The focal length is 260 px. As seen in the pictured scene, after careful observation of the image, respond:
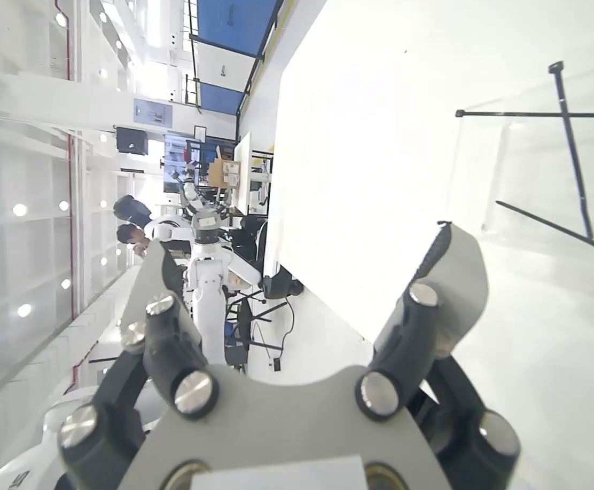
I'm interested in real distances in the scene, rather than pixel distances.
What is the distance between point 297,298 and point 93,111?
472.3 cm

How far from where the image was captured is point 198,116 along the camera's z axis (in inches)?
188.21

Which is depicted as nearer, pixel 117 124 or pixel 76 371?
pixel 117 124

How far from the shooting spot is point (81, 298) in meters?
5.208

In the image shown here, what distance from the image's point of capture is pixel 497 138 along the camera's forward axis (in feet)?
0.605

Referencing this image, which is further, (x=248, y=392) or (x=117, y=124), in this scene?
(x=117, y=124)

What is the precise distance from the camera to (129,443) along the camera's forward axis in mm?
69

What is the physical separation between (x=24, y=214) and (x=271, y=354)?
15.948 feet

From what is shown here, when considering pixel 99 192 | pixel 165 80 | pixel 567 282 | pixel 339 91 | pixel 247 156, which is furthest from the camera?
pixel 99 192

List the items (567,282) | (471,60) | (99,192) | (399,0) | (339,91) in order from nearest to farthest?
(567,282) < (471,60) < (399,0) < (339,91) < (99,192)

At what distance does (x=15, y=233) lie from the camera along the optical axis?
4.029 metres

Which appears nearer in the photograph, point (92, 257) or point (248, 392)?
point (248, 392)

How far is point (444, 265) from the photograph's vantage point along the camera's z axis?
0.087 m

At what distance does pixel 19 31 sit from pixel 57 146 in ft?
5.938

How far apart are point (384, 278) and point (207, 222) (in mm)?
464

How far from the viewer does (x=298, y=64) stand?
23.05 inches

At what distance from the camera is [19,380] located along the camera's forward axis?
3.903m

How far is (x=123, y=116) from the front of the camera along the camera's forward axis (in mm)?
4112

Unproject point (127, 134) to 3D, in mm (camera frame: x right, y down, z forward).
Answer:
(-3215, -2116, 4376)

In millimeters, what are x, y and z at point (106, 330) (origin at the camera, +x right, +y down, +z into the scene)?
(-4181, 1854, 5322)

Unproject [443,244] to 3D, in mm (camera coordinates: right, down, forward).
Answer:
(57, -1, 93)

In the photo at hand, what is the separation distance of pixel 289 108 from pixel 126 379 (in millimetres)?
699

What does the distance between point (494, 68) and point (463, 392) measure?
240 millimetres
